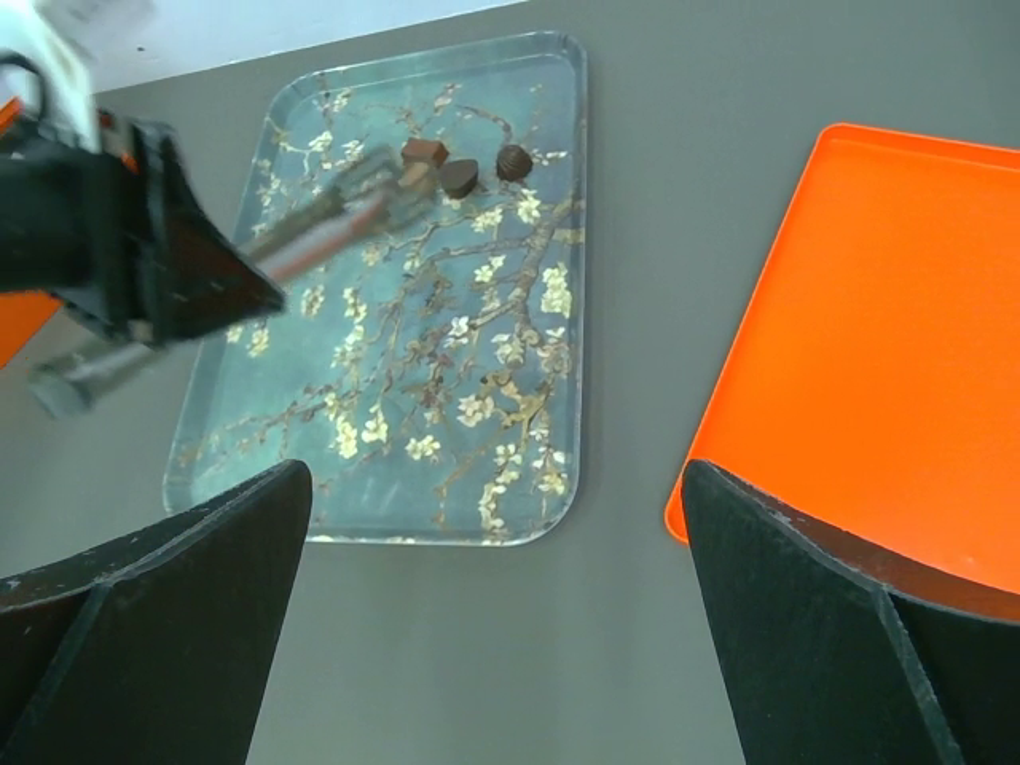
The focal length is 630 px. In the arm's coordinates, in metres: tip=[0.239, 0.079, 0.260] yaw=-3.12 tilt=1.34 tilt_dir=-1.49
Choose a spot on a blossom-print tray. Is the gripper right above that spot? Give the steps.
Blossom-print tray: pixel (416, 373)
Where the gripper would land: (604, 603)
Offset right in the image ~ -0.126 m
Offset up in the image ~ 0.163 m
Image right, in the arm's axes = (cos(yaw), sin(yaw)) = (cos(-3.12), sin(-3.12)) = (-1.000, -0.022)
Image up, in the arm's axes = (-sin(yaw), cos(yaw)) = (0.022, -1.000)
Move = offset right * image right + offset up * image up = -0.126 * (-1.000, -0.022) + 0.163 * (0.022, -1.000) = (0.130, -0.160) m
Goal = tip + move = (0.239, 0.079) + (0.130, -0.160) = (0.369, -0.081) m
Length of the move = sqrt(0.130**2 + (-0.160)**2) = 0.206 m
Lined up (within 0.02 m)? 0.206 >= 0.02, so no
